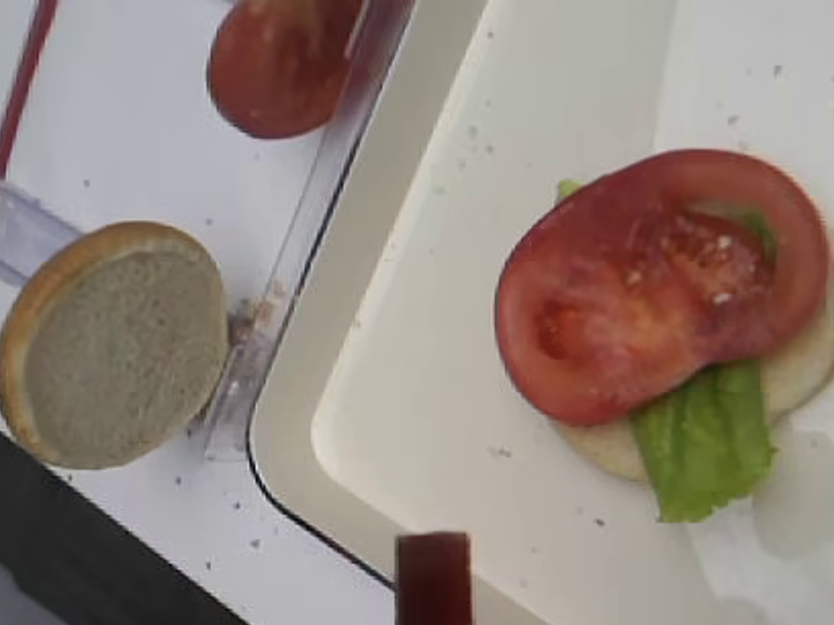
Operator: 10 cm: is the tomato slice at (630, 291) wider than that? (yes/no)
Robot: no
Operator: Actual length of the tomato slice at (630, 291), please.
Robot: 9.1 cm
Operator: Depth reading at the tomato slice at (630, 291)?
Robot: 27.2 cm
